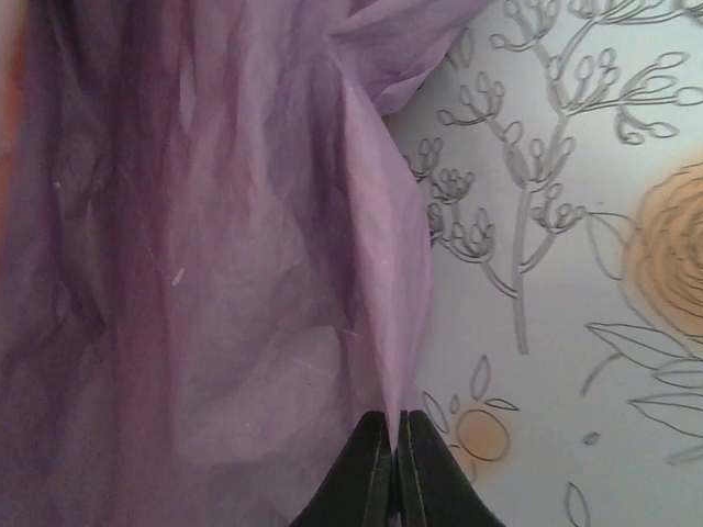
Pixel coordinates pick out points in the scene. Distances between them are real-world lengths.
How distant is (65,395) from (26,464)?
2.2cm

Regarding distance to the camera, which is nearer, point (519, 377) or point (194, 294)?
point (519, 377)

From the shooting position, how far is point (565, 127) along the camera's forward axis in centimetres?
10.6

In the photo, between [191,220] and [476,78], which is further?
[191,220]

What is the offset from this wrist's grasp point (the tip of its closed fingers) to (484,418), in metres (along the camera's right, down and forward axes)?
(0.021, 0.001, 0.013)

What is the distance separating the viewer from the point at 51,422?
16.1 centimetres

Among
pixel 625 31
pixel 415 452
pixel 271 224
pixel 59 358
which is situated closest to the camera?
pixel 415 452

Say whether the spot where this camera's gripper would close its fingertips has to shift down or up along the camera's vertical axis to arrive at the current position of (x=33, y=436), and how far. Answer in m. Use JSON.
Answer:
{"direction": "down", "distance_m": 0.021}

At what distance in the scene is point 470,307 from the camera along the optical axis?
0.113 m

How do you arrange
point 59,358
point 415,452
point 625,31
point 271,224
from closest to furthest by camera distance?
point 415,452 → point 625,31 → point 271,224 → point 59,358

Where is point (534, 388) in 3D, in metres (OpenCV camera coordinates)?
(0.041, 0.028, 0.102)

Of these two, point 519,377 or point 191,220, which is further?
point 191,220

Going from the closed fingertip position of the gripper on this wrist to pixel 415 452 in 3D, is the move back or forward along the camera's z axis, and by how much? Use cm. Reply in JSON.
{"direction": "back", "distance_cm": 2.2}

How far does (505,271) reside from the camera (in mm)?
109

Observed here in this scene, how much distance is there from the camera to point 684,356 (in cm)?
8.7

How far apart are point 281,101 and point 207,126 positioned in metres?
0.027

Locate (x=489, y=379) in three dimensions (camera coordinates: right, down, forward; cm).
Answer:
(3.2, 2.7, 10.8)

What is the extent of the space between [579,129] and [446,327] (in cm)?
5.6

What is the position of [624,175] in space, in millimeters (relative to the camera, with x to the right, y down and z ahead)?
(59, -19, 98)

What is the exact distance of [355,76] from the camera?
0.425 ft

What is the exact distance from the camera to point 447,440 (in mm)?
111

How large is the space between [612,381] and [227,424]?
3.85 inches

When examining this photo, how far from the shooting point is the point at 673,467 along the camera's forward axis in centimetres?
8.5

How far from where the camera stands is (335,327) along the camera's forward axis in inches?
4.96

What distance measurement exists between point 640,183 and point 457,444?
7.2cm

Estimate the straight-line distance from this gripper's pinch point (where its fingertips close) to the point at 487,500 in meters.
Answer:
0.030
